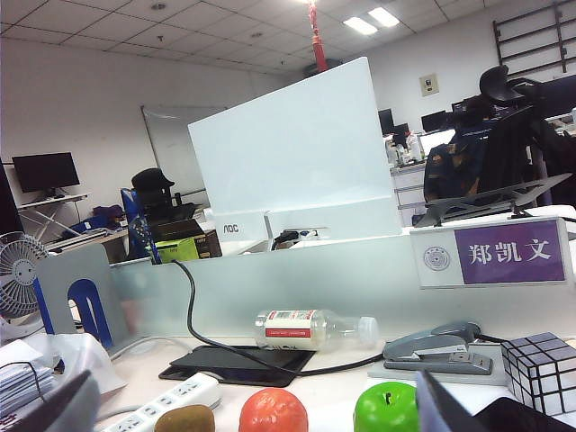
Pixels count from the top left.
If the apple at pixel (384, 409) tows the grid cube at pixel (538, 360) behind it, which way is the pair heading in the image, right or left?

left

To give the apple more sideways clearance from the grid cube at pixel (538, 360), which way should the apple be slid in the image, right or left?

left

